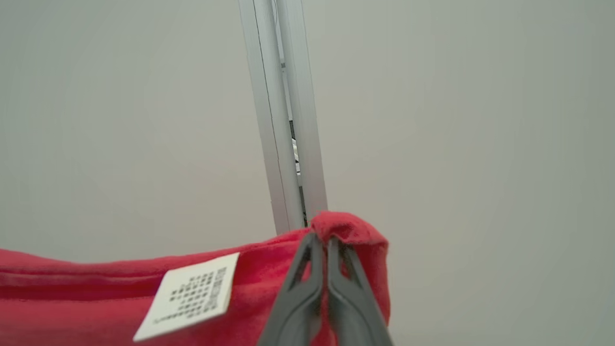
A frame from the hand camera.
[INFO] distance from the metal post seen at column 282, row 115 to the point at column 116, row 168: 10 inches
[INFO] camera-to-metal post seen at column 282, row 115 distance: 15 inches
[INFO] distance camera to the point at column 71, row 83: 17 inches
[INFO] the point at column 116, row 168 distance to camera: 18 inches
[INFO] measured distance the point at column 91, row 148 to the point at column 228, row 206: 8 inches
